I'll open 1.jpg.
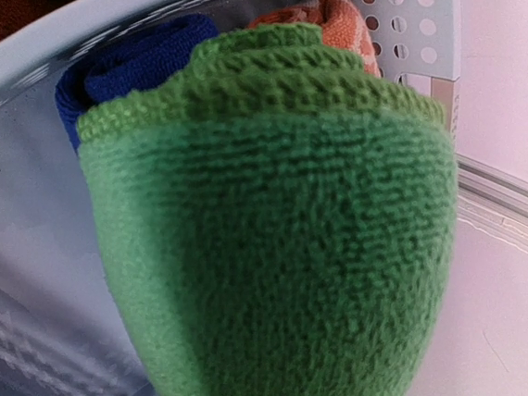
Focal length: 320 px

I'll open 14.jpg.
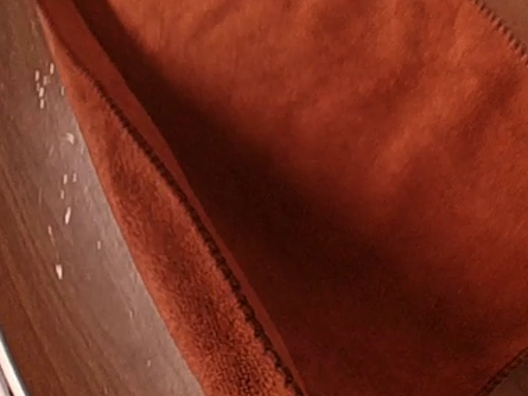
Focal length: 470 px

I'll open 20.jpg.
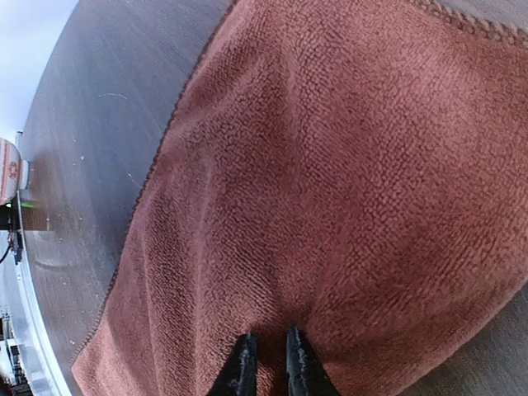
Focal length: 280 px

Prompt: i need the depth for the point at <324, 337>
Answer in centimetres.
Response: 8

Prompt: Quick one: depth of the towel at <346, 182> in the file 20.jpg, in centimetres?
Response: 9

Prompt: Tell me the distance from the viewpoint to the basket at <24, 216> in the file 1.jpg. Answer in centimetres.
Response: 11

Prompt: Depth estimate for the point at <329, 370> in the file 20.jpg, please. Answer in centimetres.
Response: 8

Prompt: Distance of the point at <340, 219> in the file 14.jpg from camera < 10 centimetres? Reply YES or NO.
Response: NO

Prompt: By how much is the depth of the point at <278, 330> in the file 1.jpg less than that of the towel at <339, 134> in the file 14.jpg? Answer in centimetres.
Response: 17

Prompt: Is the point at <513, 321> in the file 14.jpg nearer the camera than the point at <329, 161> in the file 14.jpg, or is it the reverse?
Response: point at <513, 321> in the file 14.jpg

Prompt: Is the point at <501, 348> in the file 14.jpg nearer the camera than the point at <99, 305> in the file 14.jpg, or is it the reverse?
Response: point at <501, 348> in the file 14.jpg

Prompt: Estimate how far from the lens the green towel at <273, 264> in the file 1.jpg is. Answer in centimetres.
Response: 5

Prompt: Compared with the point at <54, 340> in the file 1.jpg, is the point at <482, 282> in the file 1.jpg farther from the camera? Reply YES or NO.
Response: YES

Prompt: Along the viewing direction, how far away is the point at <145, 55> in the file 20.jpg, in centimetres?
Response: 16

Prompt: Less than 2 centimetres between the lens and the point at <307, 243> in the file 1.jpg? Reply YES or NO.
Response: NO

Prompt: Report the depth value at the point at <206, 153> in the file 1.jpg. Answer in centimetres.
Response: 5

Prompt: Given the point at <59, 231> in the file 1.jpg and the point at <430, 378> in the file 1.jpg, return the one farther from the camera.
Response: point at <430, 378> in the file 1.jpg

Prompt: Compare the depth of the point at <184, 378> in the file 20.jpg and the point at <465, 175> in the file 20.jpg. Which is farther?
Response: point at <184, 378> in the file 20.jpg

